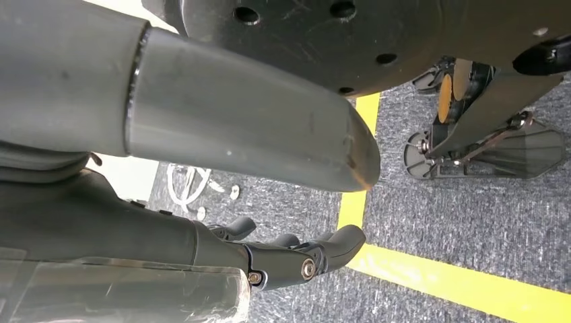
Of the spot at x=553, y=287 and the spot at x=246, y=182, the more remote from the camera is the spot at x=246, y=182.
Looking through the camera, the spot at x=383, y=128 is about 69.6 cm away.
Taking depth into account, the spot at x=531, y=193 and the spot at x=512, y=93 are 33.0 cm apart.
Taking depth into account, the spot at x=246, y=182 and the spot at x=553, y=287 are 79.4 cm apart.
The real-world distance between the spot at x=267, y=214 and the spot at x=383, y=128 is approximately 43.1 cm.
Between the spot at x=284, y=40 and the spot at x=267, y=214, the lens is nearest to the spot at x=284, y=40.
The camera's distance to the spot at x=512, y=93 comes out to 25.7 cm.
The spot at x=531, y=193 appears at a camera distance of 48.3 cm.
